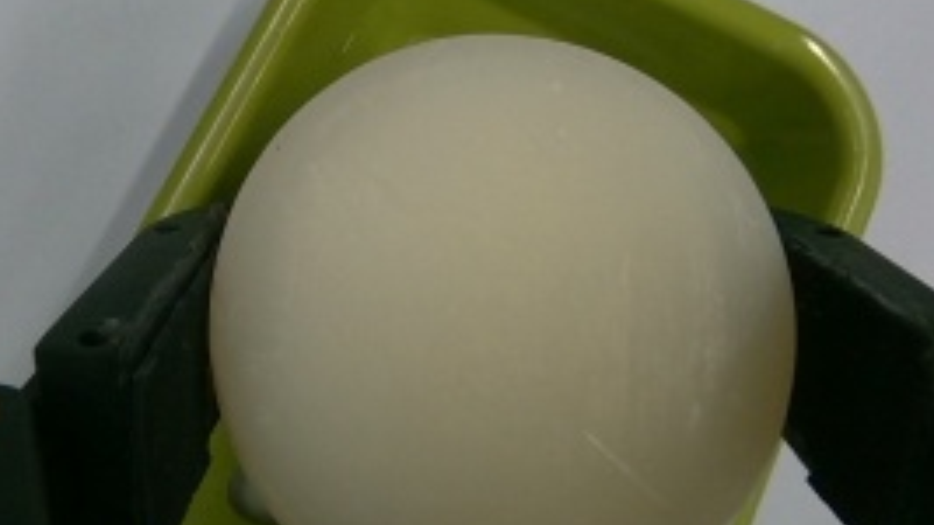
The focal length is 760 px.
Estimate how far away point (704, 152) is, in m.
0.081
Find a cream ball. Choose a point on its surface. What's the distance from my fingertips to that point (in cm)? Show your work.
Where the fingertips would meet: at (484, 257), depth: about 11.4 cm
Cream ball: at (505, 320), depth: about 7.2 cm
Ahead = object depth - fingertip depth = 7.2 - 11.4 = -4.2 cm
Right of the fingertips: about -0.1 cm
Down from the fingertips: about 0.3 cm
Straight-line distance = sqrt(ahead^2 + right^2 + down^2) = sqrt((-4.2)^2 + (-0.1)^2 + 0.3^2) = 4.2 cm
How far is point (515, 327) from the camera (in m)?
0.072
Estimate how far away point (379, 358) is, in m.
0.073
